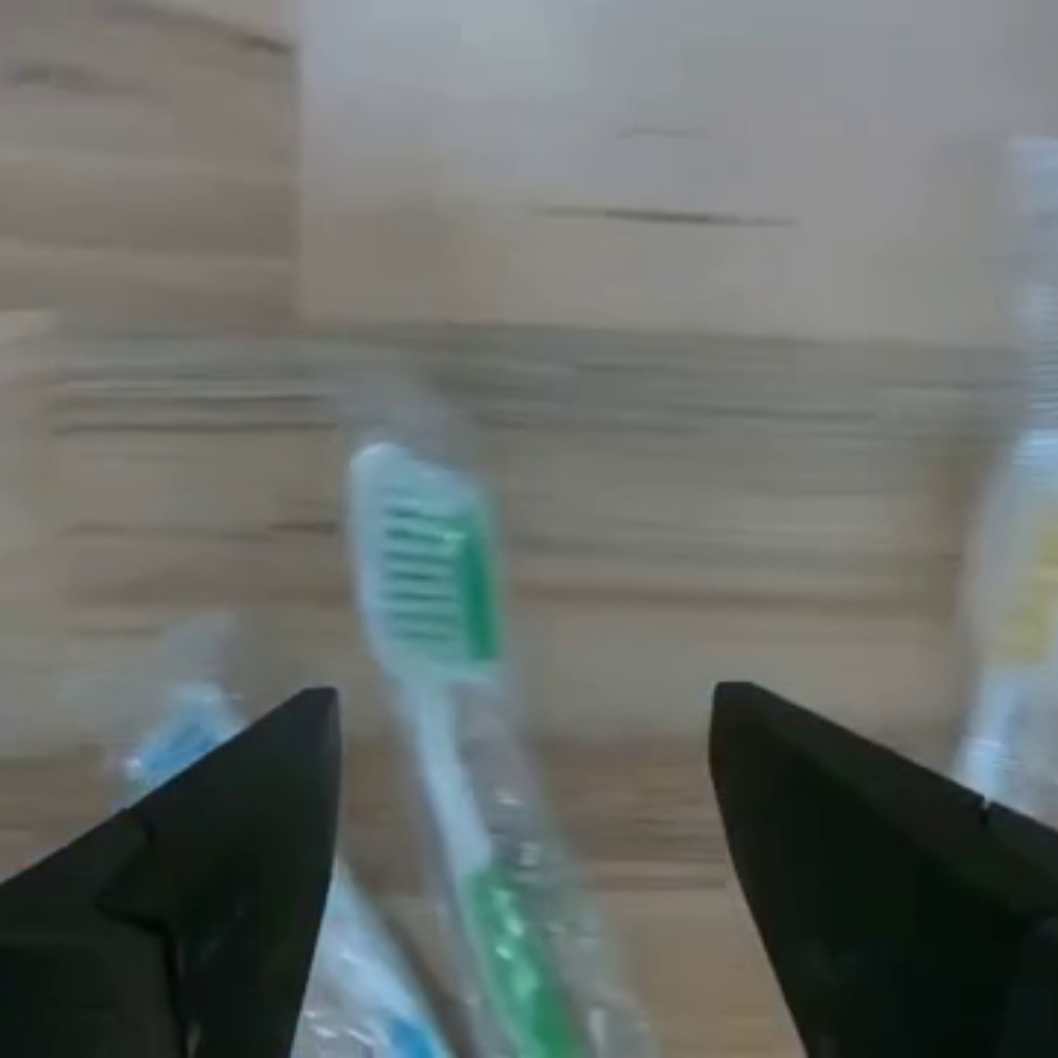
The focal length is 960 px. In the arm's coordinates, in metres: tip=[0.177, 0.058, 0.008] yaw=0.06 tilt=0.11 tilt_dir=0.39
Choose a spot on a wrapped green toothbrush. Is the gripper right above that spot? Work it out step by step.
Wrapped green toothbrush: pixel (451, 683)
Where the gripper would land: (504, 623)
Offset right in the picture ≈ -0.008 m
Offset up in the picture ≈ -0.010 m
Picture right, in the arm's axes = (cos(yaw), sin(yaw)) = (cos(0.06), sin(0.06)) = (0.998, 0.060)
Picture up, in the arm's axes = (-sin(yaw), cos(yaw)) = (-0.060, 0.998)
Move = offset right * picture right + offset up * picture up = -0.008 * (0.998, 0.060) + (-0.010) * (-0.060, 0.998) = (-0.007, -0.010) m
New position = tip + move = (0.177, 0.058) + (-0.007, -0.010) = (0.170, 0.048) m
Distance to move = sqrt((-0.007)^2 + (-0.010)^2) = 0.012 m
Lined up (within 0.02 m)? 0.012 < 0.02, so yes
